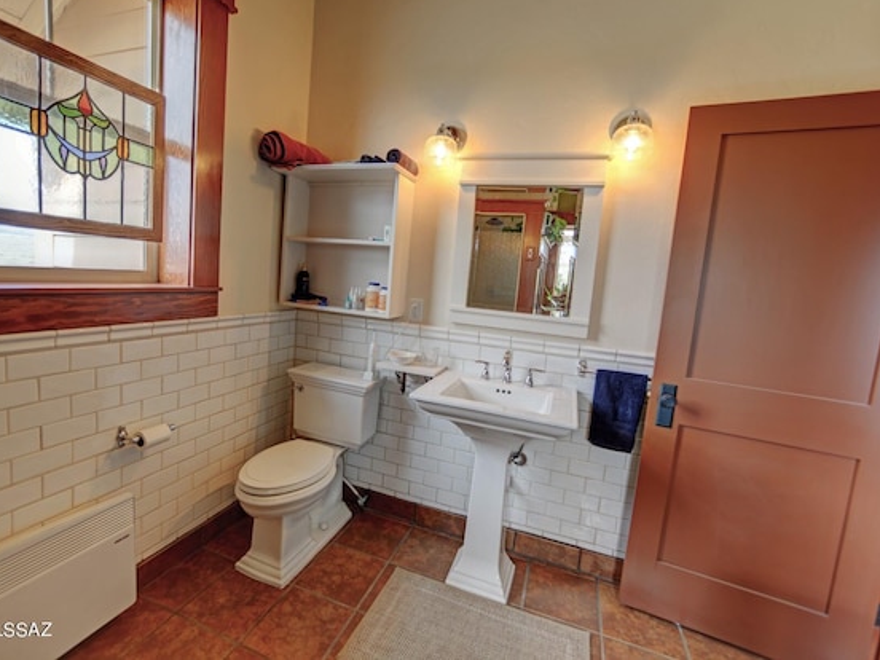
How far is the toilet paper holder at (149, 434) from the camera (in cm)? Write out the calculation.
Edge pixels: (115, 438), (172, 434)
True span ≈ 21.5 cm
Span in pixels = √((172 − 115)² + (438 − 434)²) = 57 px
Focal length ≈ 400 px
Distance = focal length × true span ÷ span in pixels = 400 × 21.5 ÷ 57 = 150.9 cm
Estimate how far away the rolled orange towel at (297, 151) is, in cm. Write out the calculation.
Edge pixels: (263, 133), (327, 163)
True span ≈ 34.3 cm
Span in pixels = √((327 − 263)² + (163 − 133)²) = 71 px
Distance = focal length × true span ÷ span in pixels = 400 × 34.3 ÷ 71 = 193.2 cm
